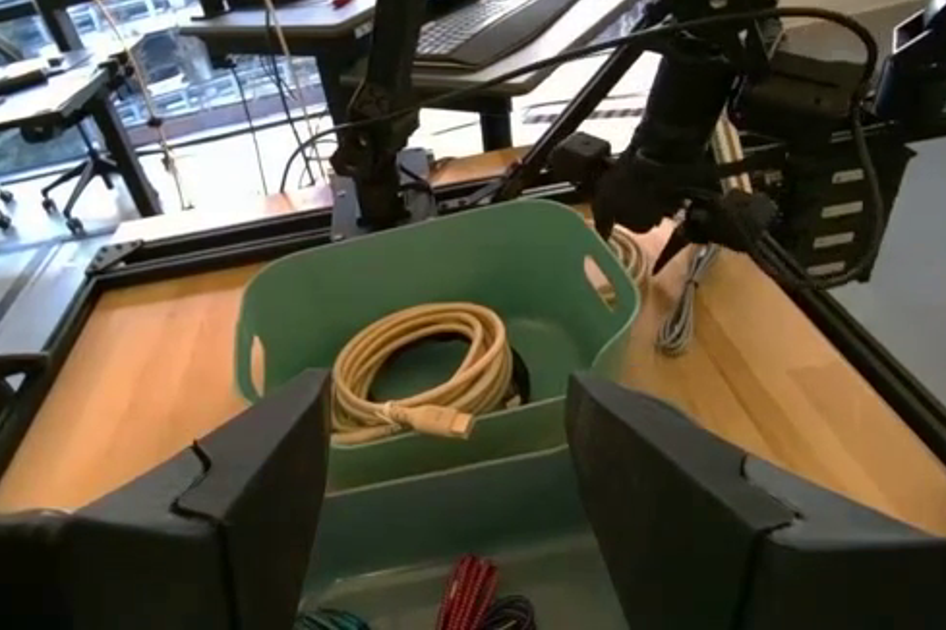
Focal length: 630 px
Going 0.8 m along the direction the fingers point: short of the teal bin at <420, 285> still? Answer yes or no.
no

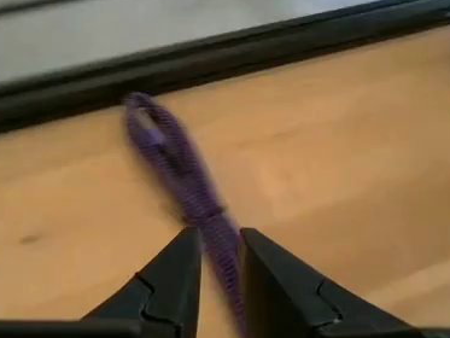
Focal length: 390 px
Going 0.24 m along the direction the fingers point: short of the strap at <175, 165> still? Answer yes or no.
no

